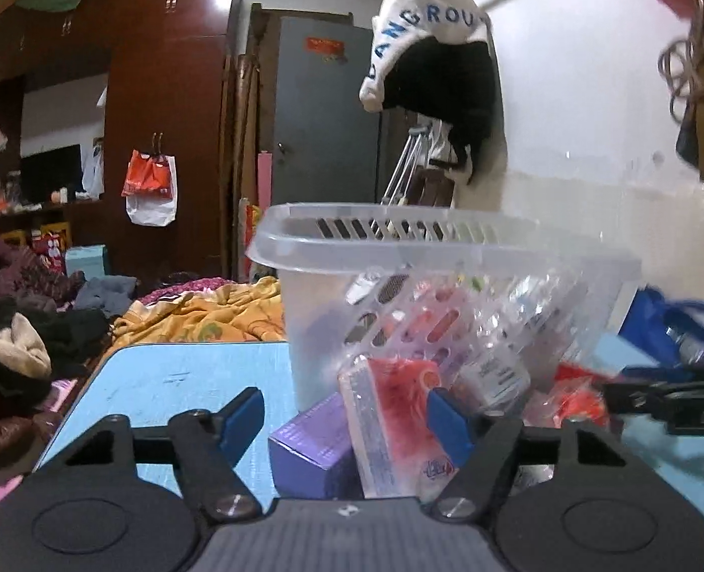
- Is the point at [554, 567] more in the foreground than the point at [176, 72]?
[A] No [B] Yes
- B
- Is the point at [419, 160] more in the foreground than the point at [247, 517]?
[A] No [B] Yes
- A
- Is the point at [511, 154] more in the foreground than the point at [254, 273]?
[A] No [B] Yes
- B
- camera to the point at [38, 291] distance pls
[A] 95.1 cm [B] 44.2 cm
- A
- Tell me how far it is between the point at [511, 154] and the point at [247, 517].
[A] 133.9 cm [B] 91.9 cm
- A
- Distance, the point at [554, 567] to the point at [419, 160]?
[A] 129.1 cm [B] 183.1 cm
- B
